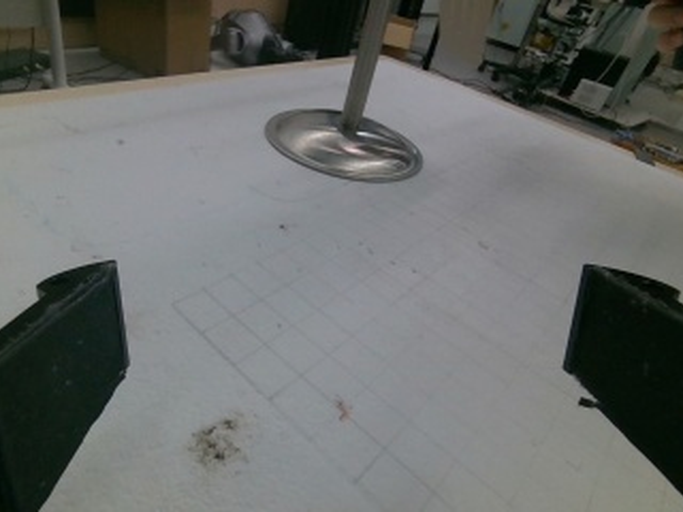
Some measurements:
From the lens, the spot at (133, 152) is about 33.6 cm away.
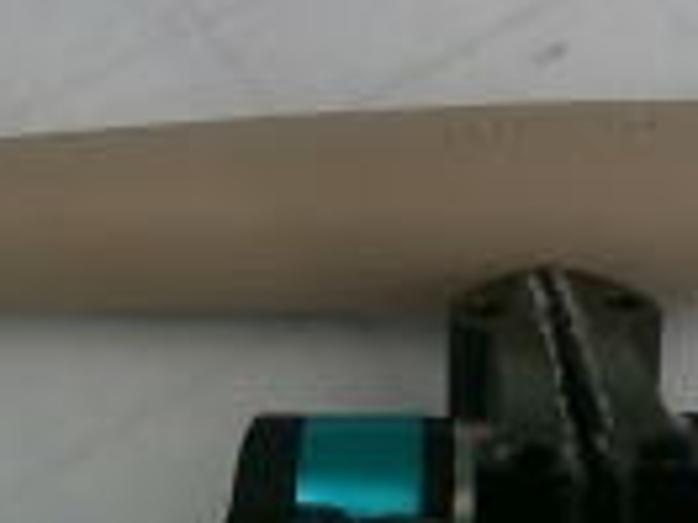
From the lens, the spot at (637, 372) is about 7.8 cm away.
